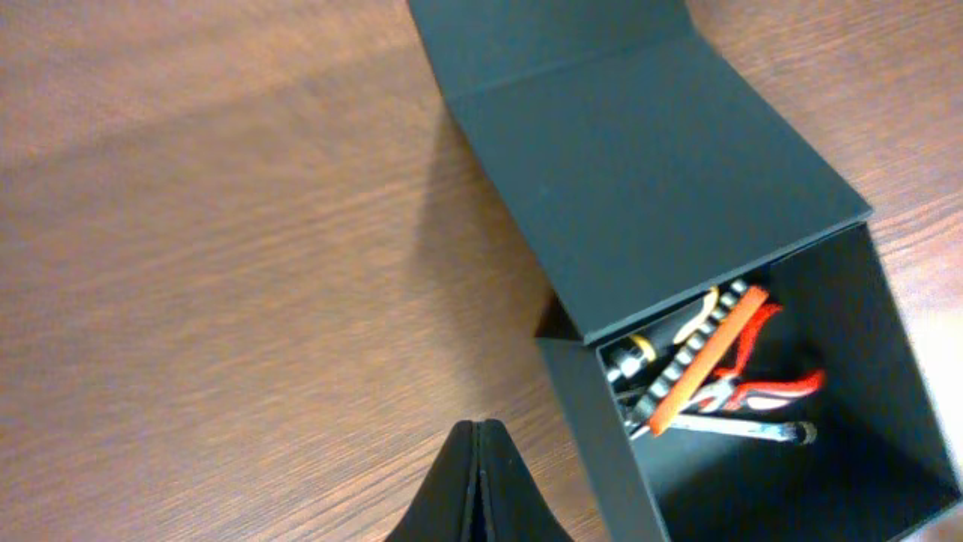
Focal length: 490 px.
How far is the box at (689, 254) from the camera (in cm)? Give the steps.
Real span ≈ 19.8 cm
Opposite edges: (549, 308), (855, 192)
Span in the image = √((855 - 549)² + (308 - 192)²) = 327 px
Depth = focal length × real span / span in the image = 490 × 19.8 / 327 = 29.7 cm
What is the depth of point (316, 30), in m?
0.311
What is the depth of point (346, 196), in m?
0.308
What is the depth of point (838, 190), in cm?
29.4
